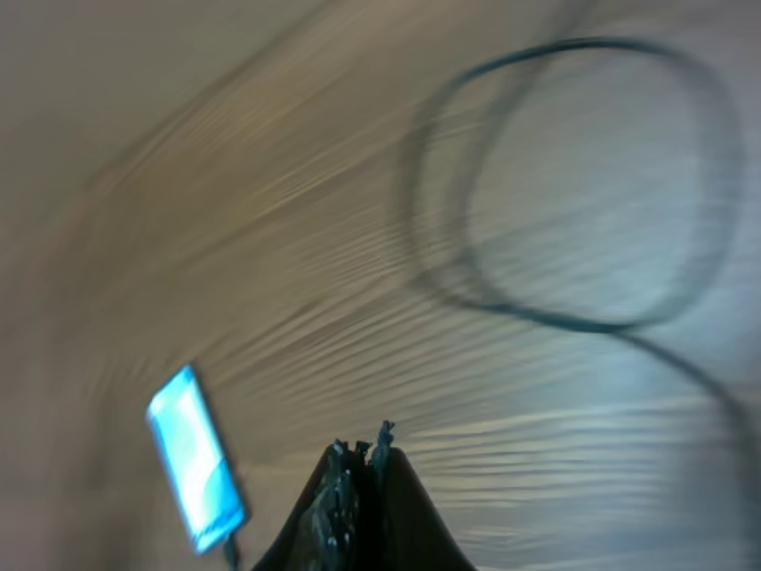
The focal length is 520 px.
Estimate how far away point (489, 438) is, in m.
0.340
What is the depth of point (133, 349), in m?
0.565
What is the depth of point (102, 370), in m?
0.596
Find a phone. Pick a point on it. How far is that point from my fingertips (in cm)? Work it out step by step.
Where the fingertips would meet: at (374, 472), depth ~ 9.5 cm
Phone: at (210, 500), depth ~ 46.5 cm
Ahead = object depth - fingertip depth = 46.5 - 9.5 = 37.0 cm
Right of the fingertips ~ -15.0 cm
Down from the fingertips ~ 16.2 cm
Total distance = sqrt(ahead**2 + right**2 + down**2) = sqrt(37.0**2 + (-15.0)**2 + 16.2**2) = 43.1 cm
